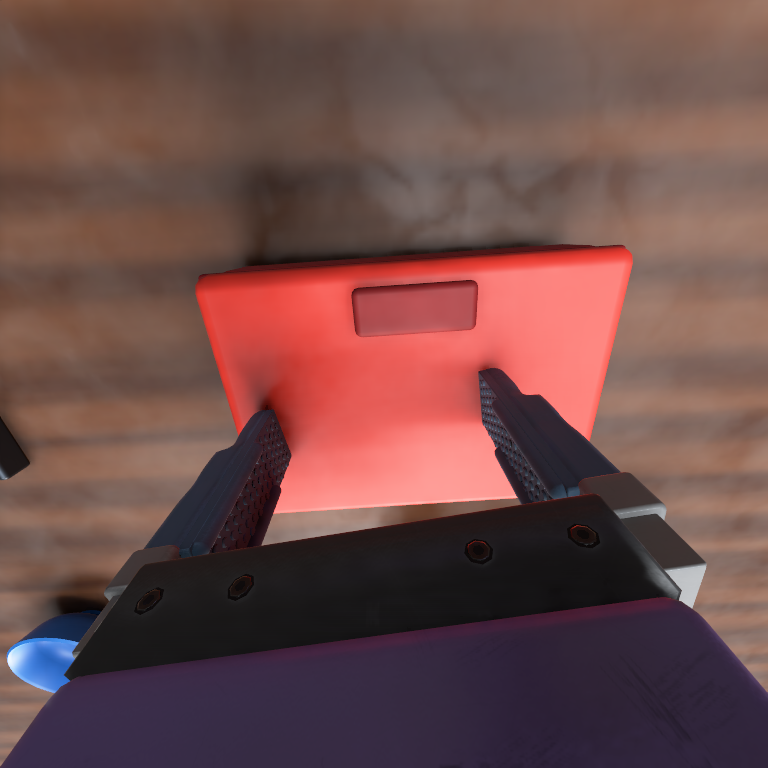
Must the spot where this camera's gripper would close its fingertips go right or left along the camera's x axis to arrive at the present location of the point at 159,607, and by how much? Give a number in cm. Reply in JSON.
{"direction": "left", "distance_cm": 3.8}

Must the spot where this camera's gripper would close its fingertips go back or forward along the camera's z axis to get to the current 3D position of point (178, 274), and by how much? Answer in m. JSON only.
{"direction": "forward", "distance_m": 0.023}

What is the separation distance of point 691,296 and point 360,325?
0.20 metres

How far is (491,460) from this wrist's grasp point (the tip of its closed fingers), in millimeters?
64

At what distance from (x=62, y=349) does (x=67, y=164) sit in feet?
0.33

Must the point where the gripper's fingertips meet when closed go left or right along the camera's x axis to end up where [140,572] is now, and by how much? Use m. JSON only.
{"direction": "left", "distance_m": 0.048}

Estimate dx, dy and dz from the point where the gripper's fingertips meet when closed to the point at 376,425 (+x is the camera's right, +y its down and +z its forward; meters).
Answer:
(-0.002, 0.005, 0.002)

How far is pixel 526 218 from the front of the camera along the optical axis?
16.8cm

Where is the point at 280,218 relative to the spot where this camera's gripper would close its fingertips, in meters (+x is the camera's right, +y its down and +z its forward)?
(-0.051, -0.100, 0.013)

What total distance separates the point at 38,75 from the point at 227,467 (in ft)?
0.63

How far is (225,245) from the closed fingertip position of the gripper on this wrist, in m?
0.12

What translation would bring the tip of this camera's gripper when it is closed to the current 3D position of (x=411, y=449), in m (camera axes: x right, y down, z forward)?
(0.016, 0.018, 0.009)

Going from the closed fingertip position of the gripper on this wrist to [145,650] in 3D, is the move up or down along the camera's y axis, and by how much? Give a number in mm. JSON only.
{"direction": "down", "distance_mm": 28}

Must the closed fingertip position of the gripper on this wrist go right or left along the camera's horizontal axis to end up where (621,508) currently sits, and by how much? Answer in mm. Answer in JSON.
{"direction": "right", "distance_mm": 52}

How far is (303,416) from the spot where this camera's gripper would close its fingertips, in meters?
0.04

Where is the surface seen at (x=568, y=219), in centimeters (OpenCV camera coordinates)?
(9.7, -8.6, 16.8)

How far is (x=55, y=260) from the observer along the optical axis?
0.17 metres

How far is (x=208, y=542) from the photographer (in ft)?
0.28

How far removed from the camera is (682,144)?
0.510ft

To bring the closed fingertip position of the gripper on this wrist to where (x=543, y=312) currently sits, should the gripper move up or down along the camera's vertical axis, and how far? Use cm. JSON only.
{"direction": "up", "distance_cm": 4.5}
